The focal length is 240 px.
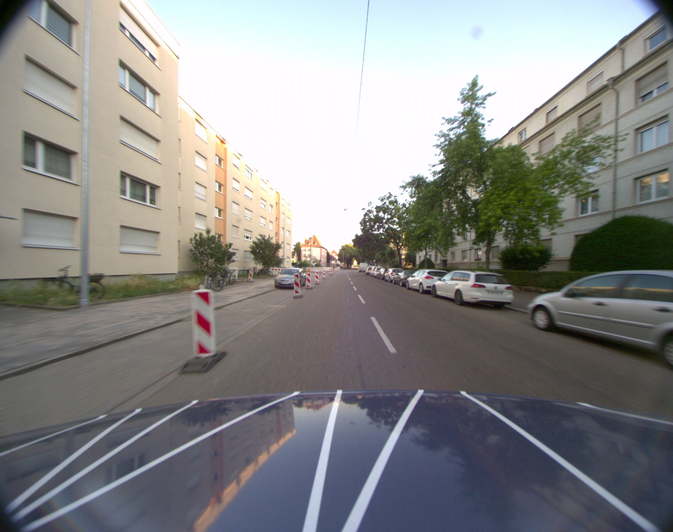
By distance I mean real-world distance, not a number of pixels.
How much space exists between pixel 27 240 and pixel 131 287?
11.3ft

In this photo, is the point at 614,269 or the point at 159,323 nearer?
the point at 159,323

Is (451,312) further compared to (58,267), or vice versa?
(58,267)

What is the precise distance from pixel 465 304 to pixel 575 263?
7.66m

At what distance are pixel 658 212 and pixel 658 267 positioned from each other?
23.9 feet

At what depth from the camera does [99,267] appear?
11.4 metres

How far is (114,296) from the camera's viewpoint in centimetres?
925

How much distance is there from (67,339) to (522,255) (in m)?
23.2

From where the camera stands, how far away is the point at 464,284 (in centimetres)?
930

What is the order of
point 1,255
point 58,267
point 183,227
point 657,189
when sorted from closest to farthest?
point 1,255, point 58,267, point 657,189, point 183,227

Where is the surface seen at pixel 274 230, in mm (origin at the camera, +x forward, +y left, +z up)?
(41603, 10651, 6067)

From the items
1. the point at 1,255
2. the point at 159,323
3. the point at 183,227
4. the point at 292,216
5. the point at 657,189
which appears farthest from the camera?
the point at 292,216

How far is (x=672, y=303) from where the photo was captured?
349 centimetres

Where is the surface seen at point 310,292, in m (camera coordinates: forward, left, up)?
(16.02, 1.72, -1.78)

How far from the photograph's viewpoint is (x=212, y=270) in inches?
815

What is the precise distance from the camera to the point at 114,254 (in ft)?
39.6

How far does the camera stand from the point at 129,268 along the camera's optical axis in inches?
504

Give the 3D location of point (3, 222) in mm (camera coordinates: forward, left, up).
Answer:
(7555, 10206, 1328)

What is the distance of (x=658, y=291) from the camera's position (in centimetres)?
371

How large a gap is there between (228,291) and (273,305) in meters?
5.60

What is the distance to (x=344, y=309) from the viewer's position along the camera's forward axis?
30.9 feet

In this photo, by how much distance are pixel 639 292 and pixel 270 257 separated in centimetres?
2866

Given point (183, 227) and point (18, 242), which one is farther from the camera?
point (183, 227)
